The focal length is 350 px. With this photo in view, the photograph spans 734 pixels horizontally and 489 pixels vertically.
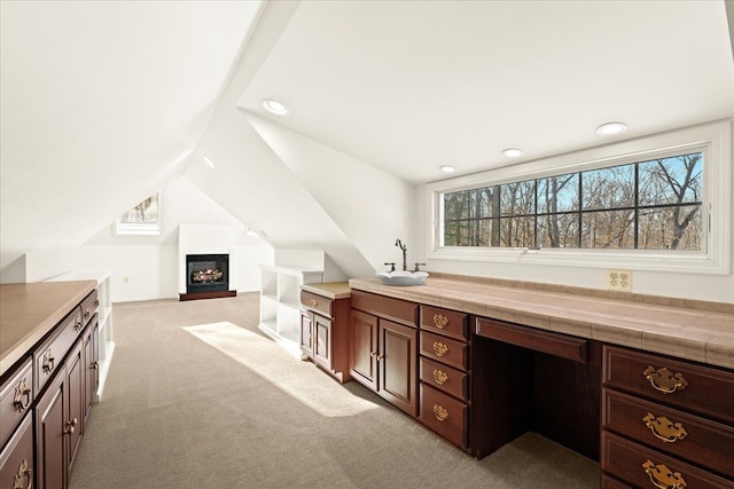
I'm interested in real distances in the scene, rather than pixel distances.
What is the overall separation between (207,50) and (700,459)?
2332 mm

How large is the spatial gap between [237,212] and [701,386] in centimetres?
436

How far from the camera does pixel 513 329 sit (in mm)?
1616

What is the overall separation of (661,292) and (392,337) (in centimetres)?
146

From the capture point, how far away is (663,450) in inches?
46.1

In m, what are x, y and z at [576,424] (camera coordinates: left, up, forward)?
(-1.18, -1.01, 1.97)

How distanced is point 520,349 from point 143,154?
2.69 m

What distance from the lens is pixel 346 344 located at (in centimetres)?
281

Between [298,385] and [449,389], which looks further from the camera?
[298,385]

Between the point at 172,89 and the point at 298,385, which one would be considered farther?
the point at 298,385

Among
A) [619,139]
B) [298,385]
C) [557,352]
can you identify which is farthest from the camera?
[298,385]

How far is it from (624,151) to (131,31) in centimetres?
223

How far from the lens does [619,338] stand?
1.27 m

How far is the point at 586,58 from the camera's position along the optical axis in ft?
4.38

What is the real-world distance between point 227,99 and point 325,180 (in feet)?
2.69

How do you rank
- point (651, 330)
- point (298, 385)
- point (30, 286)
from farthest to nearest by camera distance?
point (298, 385) > point (30, 286) > point (651, 330)

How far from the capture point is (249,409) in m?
2.42

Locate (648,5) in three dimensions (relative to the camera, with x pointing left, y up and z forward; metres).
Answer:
(-0.87, 0.74, 1.08)

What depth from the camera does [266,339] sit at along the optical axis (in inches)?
160

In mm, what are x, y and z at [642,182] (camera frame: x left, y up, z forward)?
(-1507, 338, 1921)

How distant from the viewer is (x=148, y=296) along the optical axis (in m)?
6.65

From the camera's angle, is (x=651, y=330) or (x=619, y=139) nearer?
(x=651, y=330)

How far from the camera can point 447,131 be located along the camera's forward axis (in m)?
2.07
